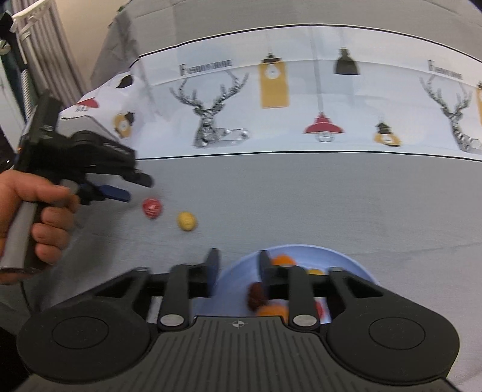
- Reading the image from its top edge downward, does the red fruit near (152,207) come before the dark reddish-brown fruit near (256,295)?
- Yes.
- If this were one lens of a stereo pair, which would show the larger disparity between left and right images: the red fruit near (152,207) or the dark reddish-brown fruit near (256,295)?
- The dark reddish-brown fruit.
- A robot computes the horizontal offset from the red fruit near (152,207) to the dark reddish-brown fruit near (256,295) in image pixels, with x increasing rightward. Is that offset positive or negative?
- Positive.
- Which border of the frame, left or right, lies nearest the light blue bowl near (340,256)?
- Right.
